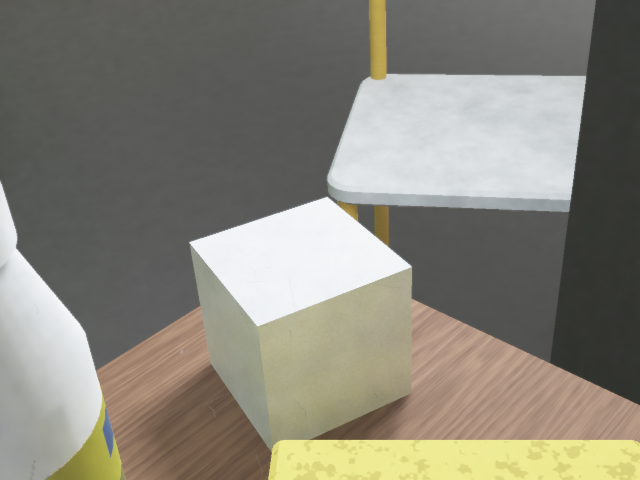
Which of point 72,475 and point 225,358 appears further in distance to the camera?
point 225,358

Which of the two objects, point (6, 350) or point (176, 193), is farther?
point (176, 193)

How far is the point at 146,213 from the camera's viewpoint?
1.979 metres

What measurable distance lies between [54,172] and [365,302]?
211.1cm

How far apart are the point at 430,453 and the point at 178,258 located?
64.44 inches

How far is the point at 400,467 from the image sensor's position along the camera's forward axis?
0.197 metres

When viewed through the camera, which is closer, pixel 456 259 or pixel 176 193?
pixel 456 259

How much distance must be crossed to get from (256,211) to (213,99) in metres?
0.743

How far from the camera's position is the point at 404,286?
9.25 inches

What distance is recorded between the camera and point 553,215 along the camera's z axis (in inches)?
73.28

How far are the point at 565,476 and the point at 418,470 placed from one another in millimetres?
35

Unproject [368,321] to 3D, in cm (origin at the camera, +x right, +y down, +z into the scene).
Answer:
(1.4, 2.4, 23.4)

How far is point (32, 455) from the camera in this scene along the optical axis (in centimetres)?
13.7

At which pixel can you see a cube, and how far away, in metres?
(305,319), 0.221 metres

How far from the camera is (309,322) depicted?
0.730ft

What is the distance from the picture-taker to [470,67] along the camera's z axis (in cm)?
267.1

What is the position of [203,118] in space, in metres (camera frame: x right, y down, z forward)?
(-0.354, -0.370, 2.446)

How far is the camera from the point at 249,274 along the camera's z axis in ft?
0.768
